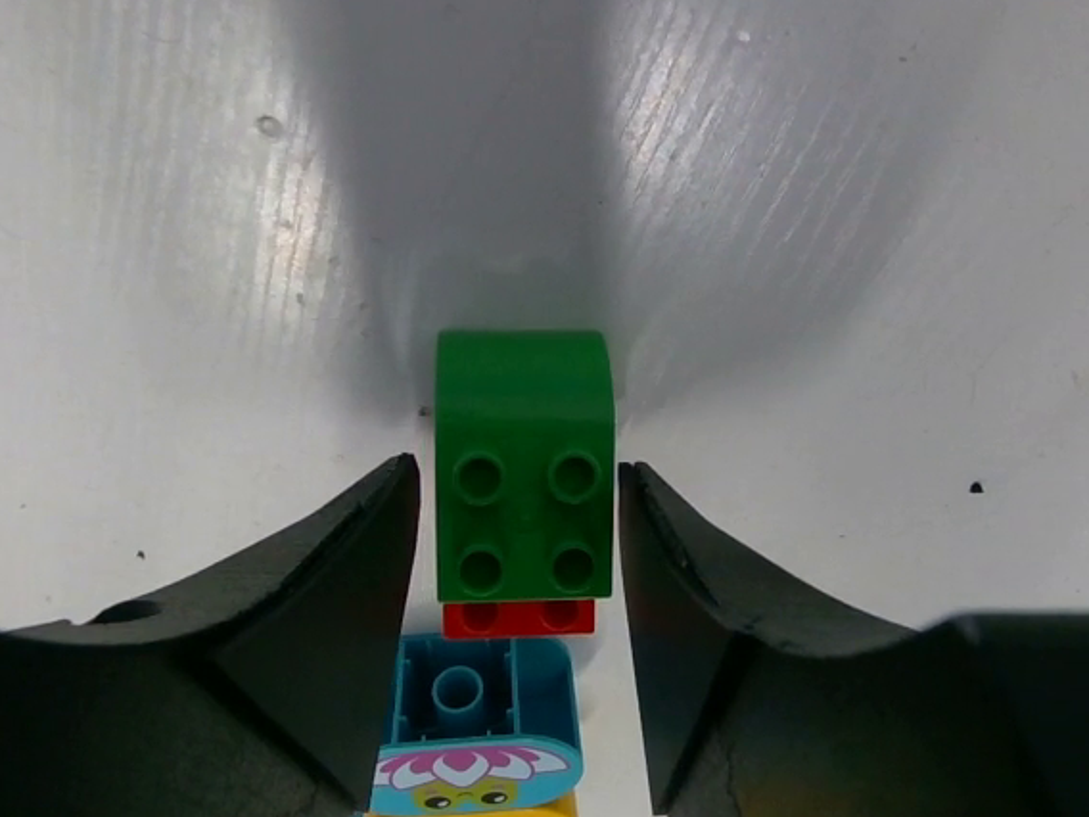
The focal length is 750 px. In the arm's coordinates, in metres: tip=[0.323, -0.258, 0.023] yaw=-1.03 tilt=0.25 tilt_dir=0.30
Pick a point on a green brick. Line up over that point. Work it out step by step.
Green brick: pixel (524, 465)
Spot straight below the gripper: (515, 471)
Offset right in the picture ≈ 0.001 m
Offset up in the picture ≈ 0.016 m
Picture right, in the arm's axes = (cos(yaw), sin(yaw)) = (cos(-1.03), sin(-1.03)) = (0.515, -0.857)
Picture up, in the arm's axes = (-sin(yaw), cos(yaw)) = (0.857, 0.515)
Move = offset right × picture right + offset up × picture up = 0.001 × (0.515, -0.857) + 0.016 × (0.857, 0.515) = (0.014, 0.007) m
New position = tip + move = (0.323, -0.258) + (0.014, 0.007) = (0.337, -0.251) m
Length of the move = √(0.014² + 0.007²) = 0.016 m
Lined up before moving (within 0.02 m)? 0.016 < 0.02, so yes
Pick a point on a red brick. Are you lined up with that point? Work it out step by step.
Red brick: pixel (520, 616)
Spot straight below the gripper: (515, 471)
Offset right in the picture ≈ 0.000 m
Offset up in the picture ≈ -0.021 m
Picture right, in the arm's axes = (cos(yaw), sin(yaw)) = (cos(-1.03), sin(-1.03)) = (0.515, -0.857)
Picture up, in the arm's axes = (-sin(yaw), cos(yaw)) = (0.857, 0.515)
Move = offset right × picture right + offset up × picture up = 0.000 × (0.515, -0.857) + (-0.021) × (0.857, 0.515) = (-0.018, -0.011) m
New position = tip + move = (0.323, -0.258) + (-0.018, -0.011) = (0.305, -0.269) m
Length of the move = √((-0.018)² + (-0.011)²) = 0.021 m
Lined up (within 0.02 m)? 0.021 ≥ 0.02, so no
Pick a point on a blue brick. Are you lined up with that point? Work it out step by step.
Blue brick: pixel (472, 695)
Spot straight below the gripper: (515, 471)
Offset right in the picture ≈ -0.013 m
Offset up in the picture ≈ -0.078 m
Picture right, in the arm's axes = (cos(yaw), sin(yaw)) = (cos(-1.03), sin(-1.03)) = (0.515, -0.857)
Picture up, in the arm's axes = (-sin(yaw), cos(yaw)) = (0.857, 0.515)
Move = offset right × picture right + offset up × picture up = -0.013 × (0.515, -0.857) + (-0.078) × (0.857, 0.515) = (-0.074, -0.029) m
New position = tip + move = (0.323, -0.258) + (-0.074, -0.029) = (0.249, -0.287) m
Length of the move = √((-0.074)² + (-0.029)²) = 0.079 m
Lined up (within 0.02 m)? 0.079 ≥ 0.02, so no
